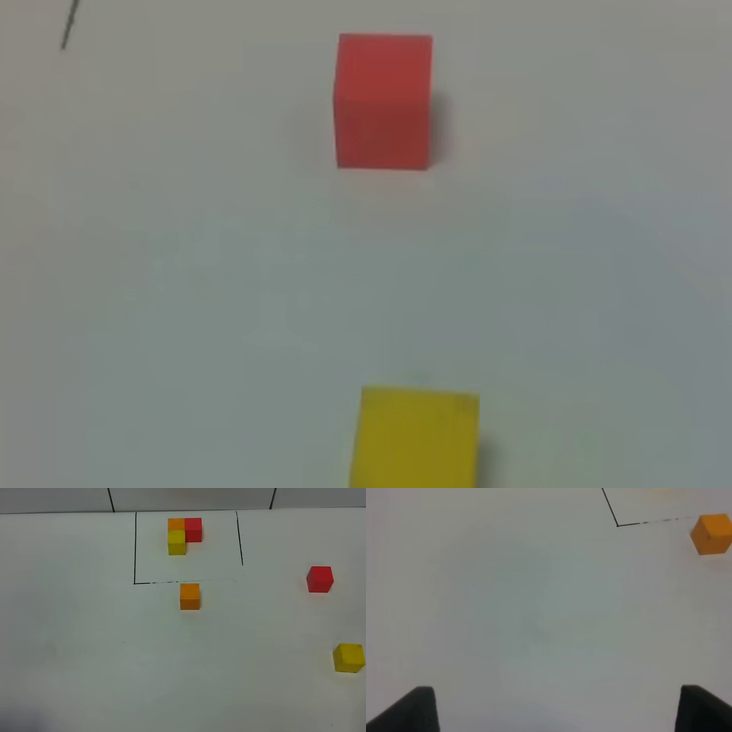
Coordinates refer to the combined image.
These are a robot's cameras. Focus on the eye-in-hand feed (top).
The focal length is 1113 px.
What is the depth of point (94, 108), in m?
0.529
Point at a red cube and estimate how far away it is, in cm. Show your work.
Pixel: (380, 101)
Endpoints: (381, 167), (384, 33)
Span in the image = sqrt((384 - 381)^2 + (167 - 33)^2) = 134 px
Actual span: about 5.6 cm
Distance = focal length * actual span / span in the image = 1113 * 5.6 / 134 = 46.5 cm
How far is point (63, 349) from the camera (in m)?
0.445
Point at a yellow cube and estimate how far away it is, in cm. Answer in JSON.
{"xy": [415, 468], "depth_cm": 36.1}
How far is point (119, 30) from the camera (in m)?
0.562
